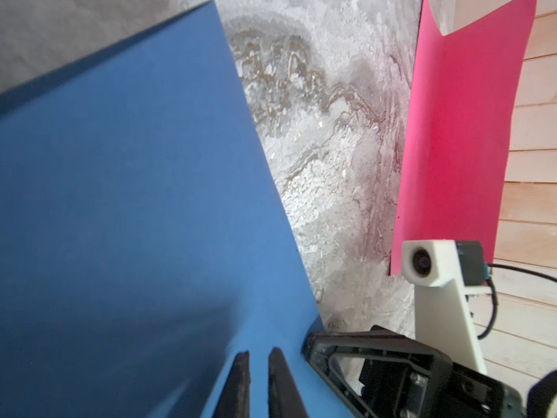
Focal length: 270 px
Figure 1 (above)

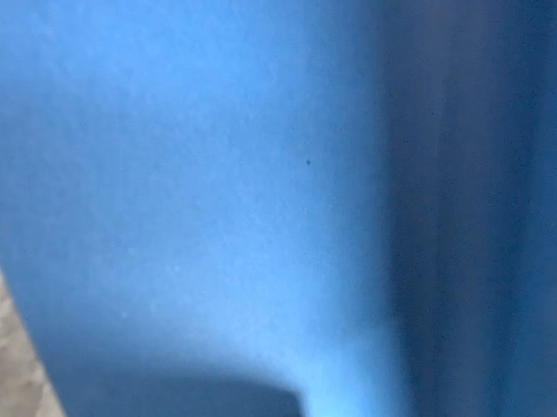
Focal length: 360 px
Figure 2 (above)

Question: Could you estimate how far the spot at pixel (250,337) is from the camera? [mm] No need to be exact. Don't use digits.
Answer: seventy-seven millimetres

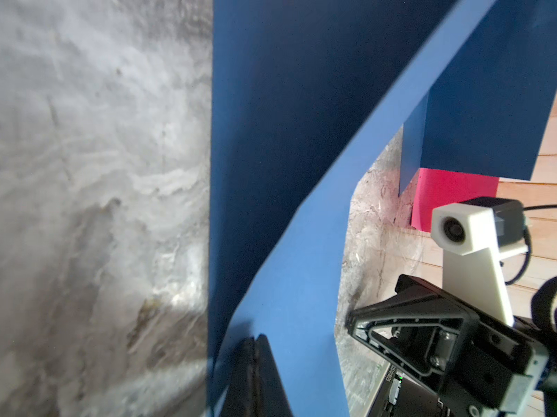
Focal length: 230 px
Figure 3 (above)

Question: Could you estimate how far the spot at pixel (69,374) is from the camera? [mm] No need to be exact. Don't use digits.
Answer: forty-seven millimetres

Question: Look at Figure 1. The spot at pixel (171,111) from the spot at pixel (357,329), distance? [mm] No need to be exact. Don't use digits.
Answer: two hundred forty-five millimetres

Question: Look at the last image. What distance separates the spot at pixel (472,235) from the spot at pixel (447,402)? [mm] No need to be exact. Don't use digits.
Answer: one hundred nineteen millimetres

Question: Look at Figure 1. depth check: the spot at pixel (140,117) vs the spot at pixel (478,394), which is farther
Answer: the spot at pixel (478,394)

